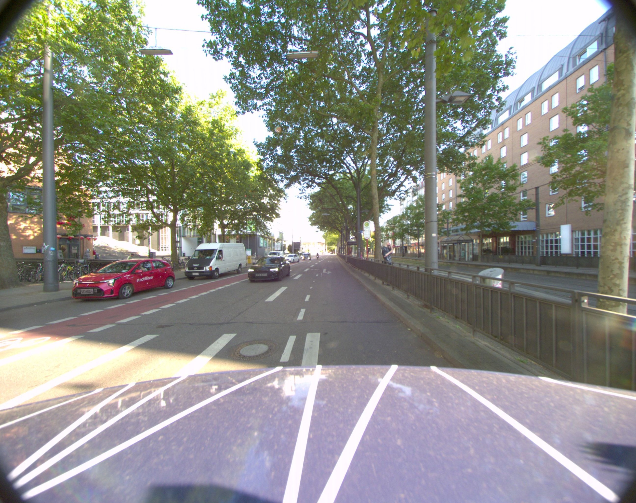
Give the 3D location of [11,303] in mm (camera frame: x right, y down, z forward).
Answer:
(-10743, 1743, 7809)

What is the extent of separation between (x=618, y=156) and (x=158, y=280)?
42.6 ft

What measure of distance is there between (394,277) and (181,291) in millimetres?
9513

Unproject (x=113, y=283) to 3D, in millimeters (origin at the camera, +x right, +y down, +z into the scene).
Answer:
(-7367, 1064, 8013)

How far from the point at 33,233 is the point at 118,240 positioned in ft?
133

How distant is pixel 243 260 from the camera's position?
19.3 metres

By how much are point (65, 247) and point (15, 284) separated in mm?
32132

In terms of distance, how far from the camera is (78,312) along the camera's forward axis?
703 cm

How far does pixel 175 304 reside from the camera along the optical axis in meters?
7.90

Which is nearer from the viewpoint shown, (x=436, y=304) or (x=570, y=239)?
(x=436, y=304)

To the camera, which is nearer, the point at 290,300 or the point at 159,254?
the point at 290,300

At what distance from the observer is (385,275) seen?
8.61m

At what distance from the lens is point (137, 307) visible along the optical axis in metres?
7.45

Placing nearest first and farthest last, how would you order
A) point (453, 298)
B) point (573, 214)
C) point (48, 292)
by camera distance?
point (453, 298)
point (48, 292)
point (573, 214)

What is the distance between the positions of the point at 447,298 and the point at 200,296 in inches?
351

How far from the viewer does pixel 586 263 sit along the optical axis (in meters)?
14.6

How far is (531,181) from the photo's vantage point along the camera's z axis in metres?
32.0

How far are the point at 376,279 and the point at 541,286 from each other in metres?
7.71

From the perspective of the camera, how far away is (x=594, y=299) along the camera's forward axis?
25.4 feet

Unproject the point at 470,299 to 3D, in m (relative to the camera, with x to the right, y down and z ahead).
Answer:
(2.39, 0.71, 3.53)

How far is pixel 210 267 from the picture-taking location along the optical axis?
14245 mm

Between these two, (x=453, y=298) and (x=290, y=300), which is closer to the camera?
(x=453, y=298)

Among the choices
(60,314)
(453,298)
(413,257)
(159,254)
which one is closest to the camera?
(453,298)
